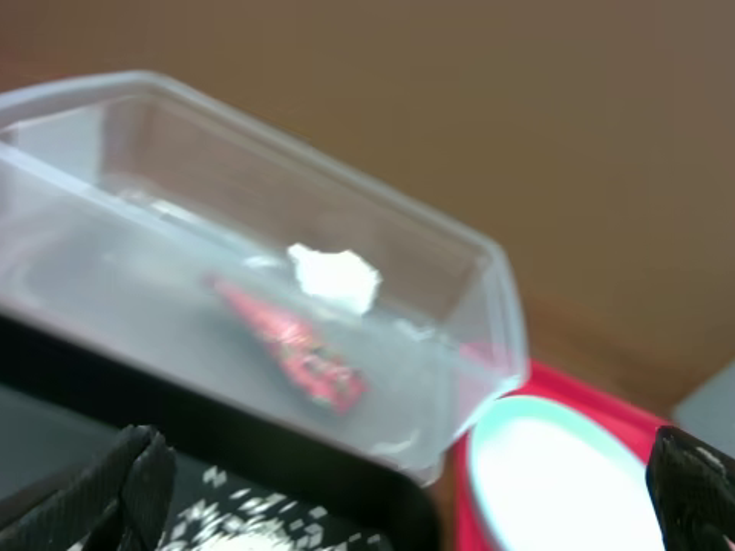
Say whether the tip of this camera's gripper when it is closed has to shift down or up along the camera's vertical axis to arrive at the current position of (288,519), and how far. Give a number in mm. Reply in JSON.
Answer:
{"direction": "down", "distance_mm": 92}

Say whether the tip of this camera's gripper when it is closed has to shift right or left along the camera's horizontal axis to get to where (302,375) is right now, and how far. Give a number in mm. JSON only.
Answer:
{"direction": "left", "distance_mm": 43}

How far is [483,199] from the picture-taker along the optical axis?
1.965 ft

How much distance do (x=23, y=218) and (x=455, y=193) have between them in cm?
44.3

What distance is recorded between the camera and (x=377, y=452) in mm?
302

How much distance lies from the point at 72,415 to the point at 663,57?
1.981 ft

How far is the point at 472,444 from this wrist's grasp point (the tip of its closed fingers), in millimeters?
259

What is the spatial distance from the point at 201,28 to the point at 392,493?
513mm

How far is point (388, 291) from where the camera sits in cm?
44.5

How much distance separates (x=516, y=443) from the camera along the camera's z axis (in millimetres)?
371

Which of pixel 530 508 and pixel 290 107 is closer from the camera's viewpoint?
pixel 530 508

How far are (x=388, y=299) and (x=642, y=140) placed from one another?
35.8 centimetres

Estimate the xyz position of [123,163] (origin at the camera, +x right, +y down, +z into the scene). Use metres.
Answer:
(-0.188, -0.088, 0.403)

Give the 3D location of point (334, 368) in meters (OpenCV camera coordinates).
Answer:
(-0.017, 0.051, 0.276)

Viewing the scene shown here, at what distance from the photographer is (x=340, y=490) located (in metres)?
0.266

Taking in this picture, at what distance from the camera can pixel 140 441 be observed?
9.0cm

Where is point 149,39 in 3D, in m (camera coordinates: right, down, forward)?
(-0.236, -0.258, 0.561)

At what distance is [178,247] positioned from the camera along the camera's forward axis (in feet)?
0.796

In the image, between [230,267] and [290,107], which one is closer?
[230,267]

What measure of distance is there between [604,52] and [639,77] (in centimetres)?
4.9

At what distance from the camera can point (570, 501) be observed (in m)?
0.343

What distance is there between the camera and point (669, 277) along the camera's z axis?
61.8 centimetres

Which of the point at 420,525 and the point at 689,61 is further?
the point at 689,61

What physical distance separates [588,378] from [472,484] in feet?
0.872

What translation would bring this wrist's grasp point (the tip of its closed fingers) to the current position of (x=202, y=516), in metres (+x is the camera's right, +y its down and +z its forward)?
(-0.085, 0.081, 0.148)

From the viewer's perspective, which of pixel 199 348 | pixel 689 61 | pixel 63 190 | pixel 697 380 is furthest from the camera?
pixel 697 380

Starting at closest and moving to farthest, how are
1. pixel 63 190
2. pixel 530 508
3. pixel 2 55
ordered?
pixel 63 190 → pixel 530 508 → pixel 2 55
